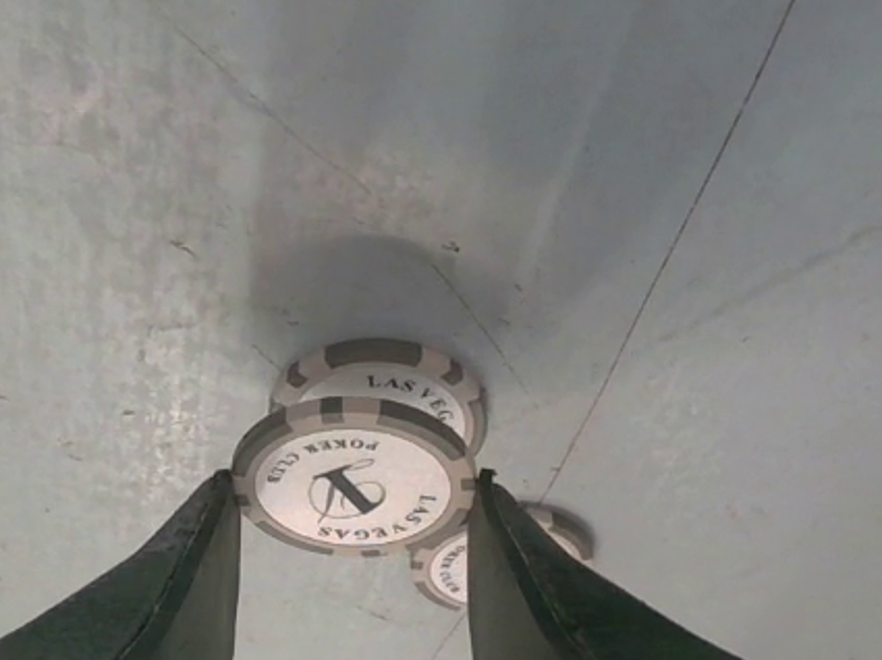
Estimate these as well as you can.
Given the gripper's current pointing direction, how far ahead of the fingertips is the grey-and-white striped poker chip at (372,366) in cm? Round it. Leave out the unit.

2

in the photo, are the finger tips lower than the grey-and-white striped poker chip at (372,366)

yes

